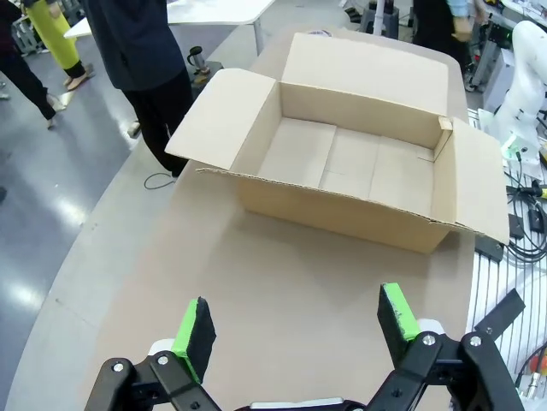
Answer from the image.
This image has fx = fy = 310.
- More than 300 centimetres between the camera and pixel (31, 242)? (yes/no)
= No
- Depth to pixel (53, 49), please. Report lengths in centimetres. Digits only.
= 206.0
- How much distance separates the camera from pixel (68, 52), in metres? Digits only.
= 2.187
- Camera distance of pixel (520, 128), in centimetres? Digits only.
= 65.6
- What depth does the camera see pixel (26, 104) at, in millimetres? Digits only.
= 2501
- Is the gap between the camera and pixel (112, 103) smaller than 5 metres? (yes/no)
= Yes
